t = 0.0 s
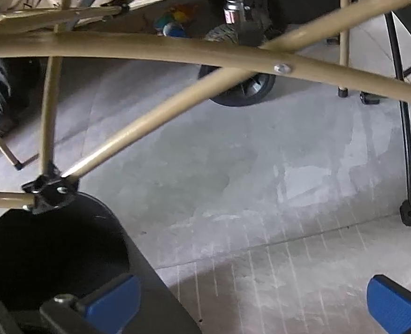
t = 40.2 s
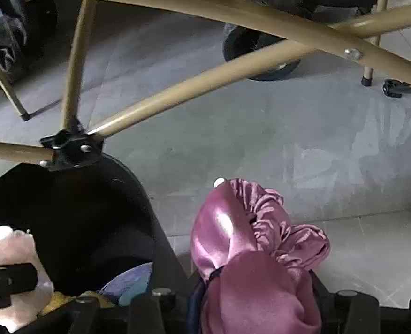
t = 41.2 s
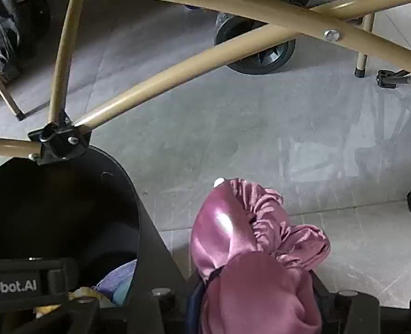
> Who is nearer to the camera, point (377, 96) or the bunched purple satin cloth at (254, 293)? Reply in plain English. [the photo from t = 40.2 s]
The bunched purple satin cloth at (254, 293) is the nearer one.
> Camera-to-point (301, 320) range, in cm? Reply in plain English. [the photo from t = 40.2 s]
The camera is 8.7 centimeters from point (301, 320).
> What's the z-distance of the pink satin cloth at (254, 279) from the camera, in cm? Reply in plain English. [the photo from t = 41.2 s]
9.9 centimeters.
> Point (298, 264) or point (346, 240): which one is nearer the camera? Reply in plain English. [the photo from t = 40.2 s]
It's point (298, 264).
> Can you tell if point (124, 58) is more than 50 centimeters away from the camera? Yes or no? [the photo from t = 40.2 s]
Yes
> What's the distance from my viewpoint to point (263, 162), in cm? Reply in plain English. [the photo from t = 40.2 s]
Approximately 61.1 centimeters.
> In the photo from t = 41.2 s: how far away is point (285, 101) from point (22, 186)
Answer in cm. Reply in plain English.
Roughly 51.7 centimeters in a straight line.
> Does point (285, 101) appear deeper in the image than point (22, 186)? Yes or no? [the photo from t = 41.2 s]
Yes
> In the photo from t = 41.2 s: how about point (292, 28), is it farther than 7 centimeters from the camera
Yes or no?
Yes
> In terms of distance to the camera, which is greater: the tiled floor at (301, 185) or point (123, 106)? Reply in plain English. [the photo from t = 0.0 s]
I'd go with point (123, 106).
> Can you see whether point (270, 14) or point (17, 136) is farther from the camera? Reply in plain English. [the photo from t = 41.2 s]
Point (17, 136) is more distant.
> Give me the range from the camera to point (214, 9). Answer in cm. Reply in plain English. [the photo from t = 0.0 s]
That's 107.4 centimeters.
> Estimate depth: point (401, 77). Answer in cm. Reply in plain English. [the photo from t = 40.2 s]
18.2 centimeters from the camera.
